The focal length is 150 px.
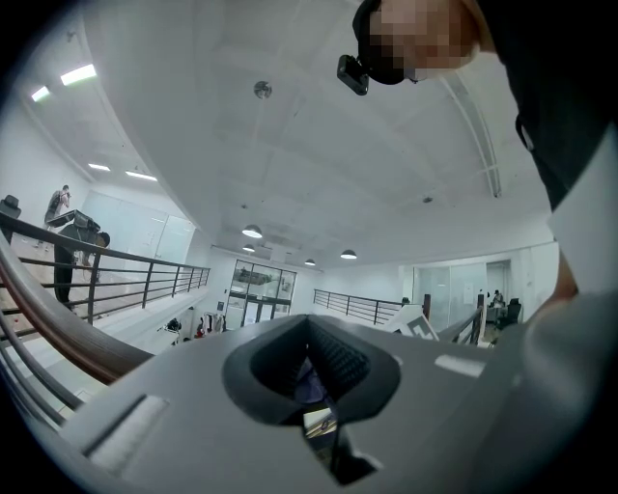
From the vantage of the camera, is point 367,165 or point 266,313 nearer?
point 367,165

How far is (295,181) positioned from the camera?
131.12 inches

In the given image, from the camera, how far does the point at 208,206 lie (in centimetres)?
358.5

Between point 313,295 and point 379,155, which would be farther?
point 313,295

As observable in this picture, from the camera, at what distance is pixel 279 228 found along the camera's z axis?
228.71 inches

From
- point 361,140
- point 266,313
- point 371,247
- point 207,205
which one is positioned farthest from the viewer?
point 266,313

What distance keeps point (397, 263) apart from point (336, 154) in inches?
144.19

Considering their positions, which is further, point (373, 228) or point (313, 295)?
point (313, 295)

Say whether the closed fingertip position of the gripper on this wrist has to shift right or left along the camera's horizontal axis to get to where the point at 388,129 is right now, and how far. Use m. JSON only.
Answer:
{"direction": "right", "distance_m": 1.219}

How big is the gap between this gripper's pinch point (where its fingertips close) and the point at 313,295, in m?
8.60

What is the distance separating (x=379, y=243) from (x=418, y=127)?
142.63 inches

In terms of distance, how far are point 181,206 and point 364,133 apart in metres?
3.54

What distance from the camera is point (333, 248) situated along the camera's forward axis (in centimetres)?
689.6

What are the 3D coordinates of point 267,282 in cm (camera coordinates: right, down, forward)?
(-206.7, 191.1, 739.9)

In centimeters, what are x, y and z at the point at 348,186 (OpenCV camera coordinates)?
(94.1, -137.4, 318.0)

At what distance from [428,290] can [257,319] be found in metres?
7.66

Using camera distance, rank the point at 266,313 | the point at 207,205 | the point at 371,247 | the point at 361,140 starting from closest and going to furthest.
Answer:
the point at 361,140, the point at 207,205, the point at 371,247, the point at 266,313

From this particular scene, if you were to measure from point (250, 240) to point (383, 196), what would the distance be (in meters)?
5.88

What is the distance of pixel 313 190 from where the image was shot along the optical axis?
3.54 metres

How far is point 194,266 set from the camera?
3.88 meters

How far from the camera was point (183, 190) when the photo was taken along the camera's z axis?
208.2 centimetres

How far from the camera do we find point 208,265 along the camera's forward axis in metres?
5.94

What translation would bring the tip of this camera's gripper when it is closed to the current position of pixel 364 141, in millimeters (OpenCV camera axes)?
(939, -1794, 1923)

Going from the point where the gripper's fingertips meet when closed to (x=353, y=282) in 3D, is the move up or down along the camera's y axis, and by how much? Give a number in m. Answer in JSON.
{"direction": "down", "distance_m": 1.487}

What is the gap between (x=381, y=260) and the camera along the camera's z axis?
14.389 feet

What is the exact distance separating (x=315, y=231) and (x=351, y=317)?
3.68 metres

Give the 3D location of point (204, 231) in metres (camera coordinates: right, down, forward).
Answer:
(-3.134, -0.452, 3.902)
